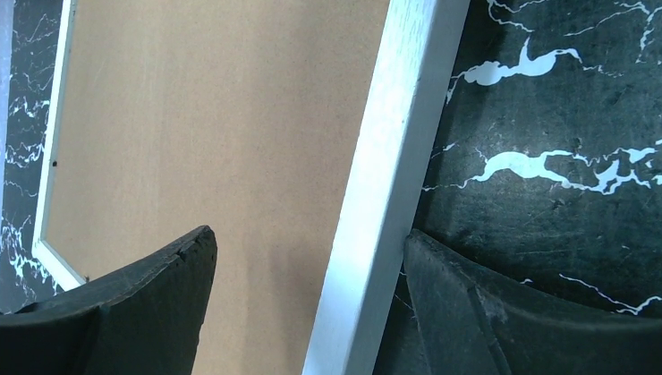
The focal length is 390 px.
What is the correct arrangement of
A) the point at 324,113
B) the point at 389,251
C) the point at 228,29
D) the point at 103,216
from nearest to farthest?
the point at 389,251 < the point at 324,113 < the point at 228,29 < the point at 103,216

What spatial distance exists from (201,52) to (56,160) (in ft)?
0.78

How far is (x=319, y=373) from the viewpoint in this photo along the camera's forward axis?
14.9 centimetres

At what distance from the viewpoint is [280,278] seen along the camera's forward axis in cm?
17.8

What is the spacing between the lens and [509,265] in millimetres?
132

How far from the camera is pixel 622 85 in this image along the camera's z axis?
0.12 m

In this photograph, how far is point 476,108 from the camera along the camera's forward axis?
0.461 feet

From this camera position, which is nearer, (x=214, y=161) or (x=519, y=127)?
(x=519, y=127)

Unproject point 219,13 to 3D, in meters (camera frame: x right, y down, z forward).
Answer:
(-0.062, -0.097, 0.212)

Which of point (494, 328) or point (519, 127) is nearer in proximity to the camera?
point (494, 328)

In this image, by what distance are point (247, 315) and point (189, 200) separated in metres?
0.08

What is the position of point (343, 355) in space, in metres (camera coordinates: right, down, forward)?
(0.005, 0.063, 0.144)

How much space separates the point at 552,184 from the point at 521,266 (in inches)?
1.12

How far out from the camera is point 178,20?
9.39 inches

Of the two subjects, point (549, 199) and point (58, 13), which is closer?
point (549, 199)

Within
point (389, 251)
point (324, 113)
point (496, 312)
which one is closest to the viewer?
point (496, 312)

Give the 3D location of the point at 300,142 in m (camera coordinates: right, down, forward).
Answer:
(-0.014, -0.020, 0.172)

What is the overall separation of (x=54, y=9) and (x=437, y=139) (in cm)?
46.1

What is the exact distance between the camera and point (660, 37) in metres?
0.11

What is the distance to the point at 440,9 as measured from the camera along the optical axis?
12.9 cm

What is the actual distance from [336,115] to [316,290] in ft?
0.24

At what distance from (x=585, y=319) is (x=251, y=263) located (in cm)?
14.9

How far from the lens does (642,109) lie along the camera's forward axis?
113 mm
